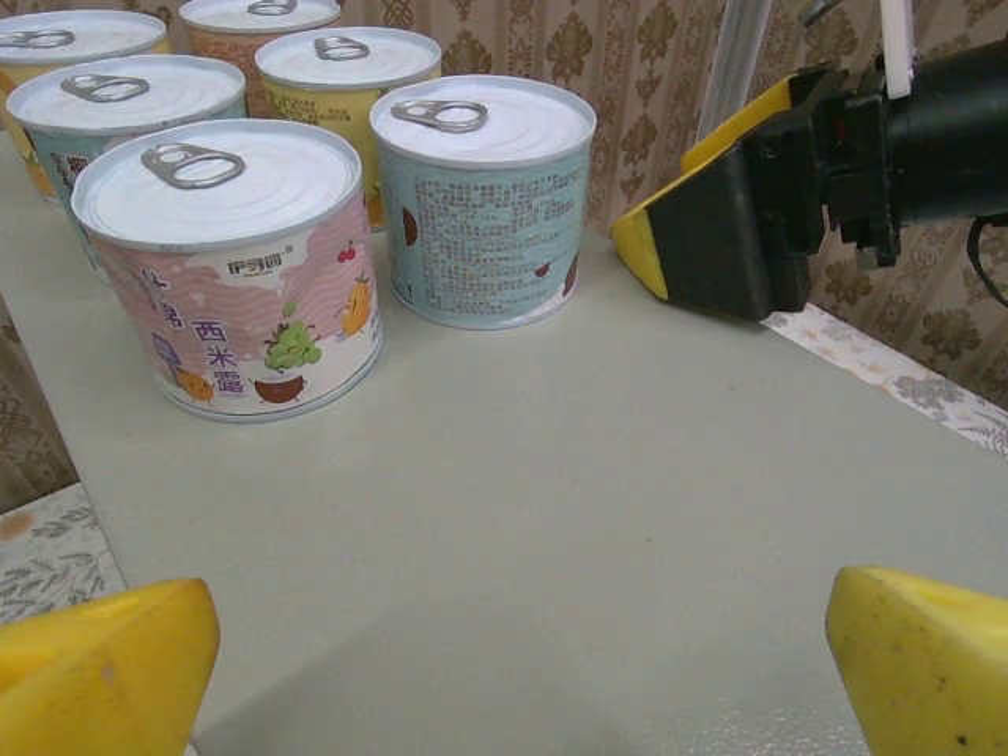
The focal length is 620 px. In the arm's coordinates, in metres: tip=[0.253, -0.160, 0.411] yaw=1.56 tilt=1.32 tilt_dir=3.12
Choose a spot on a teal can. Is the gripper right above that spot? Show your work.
Teal can: at (79, 111)
Going straight down, the gripper lands at: (515, 725)
Offset right in the image ≈ -0.144 m
Offset up in the image ≈ 0.162 m
Image right, in the arm's axes = (cos(yaw), sin(yaw)) = (cos(1.56), sin(1.56)) = (0.011, 1.000)
Image up, in the arm's axes = (-sin(yaw), cos(yaw)) = (-1.000, 0.011)
Move = offset right × image right + offset up × image up = -0.144 × (0.011, 1.000) + 0.162 × (-1.000, 0.011) = (-0.164, -0.142) m
New position = tip + move = (0.253, -0.160) + (-0.164, -0.142) = (0.089, -0.302) m
Length of the move = √((-0.164)² + (-0.142)²) = 0.217 m
Lined up (within 0.02 m)? 0.217 ≥ 0.02, so no
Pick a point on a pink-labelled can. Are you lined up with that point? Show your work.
Pink-labelled can: at (226, 30)
Going straight down, the gripper lands at: (515, 725)
Offset right in the image ≈ -0.128 m
Offset up in the image ≈ 0.260 m
Image right, in the arm's axes = (cos(yaw), sin(yaw)) = (cos(1.56), sin(1.56)) = (0.011, 1.000)
Image up, in the arm's axes = (-sin(yaw), cos(yaw)) = (-1.000, 0.011)
Move = offset right × image right + offset up × image up = -0.128 × (0.011, 1.000) + 0.260 × (-1.000, 0.011) = (-0.261, -0.125) m
New position = tip + move = (0.253, -0.160) + (-0.261, -0.125) = (-0.008, -0.285) m
Length of the move = √((-0.261)² + (-0.125)²) = 0.289 m
Lined up (within 0.02 m)? 0.289 ≥ 0.02, so no
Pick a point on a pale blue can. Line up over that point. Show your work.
Pale blue can: at (484, 153)
Going straight down, the gripper lands at: (515, 725)
Offset right in the image ≈ -0.008 m
Offset up in the image ≈ 0.136 m
Image right, in the arm's axes = (cos(yaw), sin(yaw)) = (cos(1.56), sin(1.56)) = (0.011, 1.000)
Image up, in the arm's axes = (-sin(yaw), cos(yaw)) = (-1.000, 0.011)
Move = offset right × image right + offset up × image up = -0.008 × (0.011, 1.000) + 0.136 × (-1.000, 0.011) = (-0.136, -0.007) m
New position = tip + move = (0.253, -0.160) + (-0.136, -0.007) = (0.117, -0.167) m
Length of the move = √((-0.136)² + (-0.007)²) = 0.136 m
Already lined up (within 0.02 m)? 0.136 ≥ 0.02, so no
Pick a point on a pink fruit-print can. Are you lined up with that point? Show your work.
Pink fruit-print can: at (229, 227)
Going straight down, the gripper lands at: (515, 725)
Offset right in the image ≈ -0.071 m
Offset up in the image ≈ 0.090 m
Image right, in the arm's axes = (cos(yaw), sin(yaw)) = (cos(1.56), sin(1.56)) = (0.011, 1.000)
Image up, in the arm's axes = (-sin(yaw), cos(yaw)) = (-1.000, 0.011)
Move = offset right × image right + offset up × image up = -0.071 × (0.011, 1.000) + 0.090 × (-1.000, 0.011) = (-0.091, -0.070) m
New position = tip + move = (0.253, -0.160) + (-0.091, -0.070) = (0.162, -0.230) m
Length of the move = √((-0.091)² + (-0.070)²) = 0.115 m
Lined up (within 0.02 m)? 0.115 ≥ 0.02, so no
